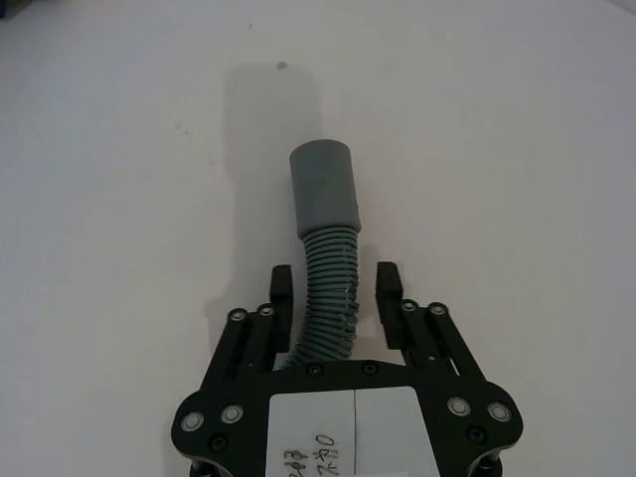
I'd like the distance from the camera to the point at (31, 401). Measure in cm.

Maybe 14.8 centimetres.

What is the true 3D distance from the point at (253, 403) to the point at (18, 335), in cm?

11.1 centimetres

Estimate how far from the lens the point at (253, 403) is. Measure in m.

0.105 metres.

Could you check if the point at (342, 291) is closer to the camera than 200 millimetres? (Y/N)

Y

